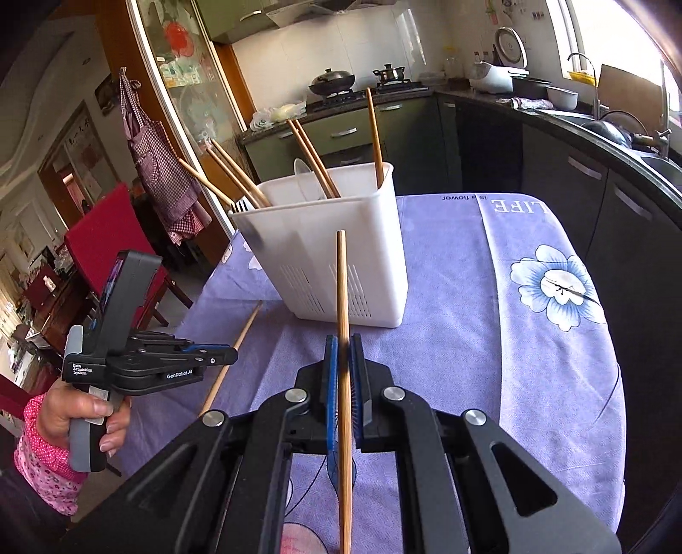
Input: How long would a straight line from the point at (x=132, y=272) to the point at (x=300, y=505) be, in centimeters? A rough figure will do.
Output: 23 cm
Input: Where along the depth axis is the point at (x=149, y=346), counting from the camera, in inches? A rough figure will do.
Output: 7 in
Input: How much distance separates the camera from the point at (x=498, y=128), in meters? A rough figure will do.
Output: 0.76 m
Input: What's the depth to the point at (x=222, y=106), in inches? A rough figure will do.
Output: 51 in
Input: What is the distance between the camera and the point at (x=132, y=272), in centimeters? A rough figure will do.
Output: 14 cm
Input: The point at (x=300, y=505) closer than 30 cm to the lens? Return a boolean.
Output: True
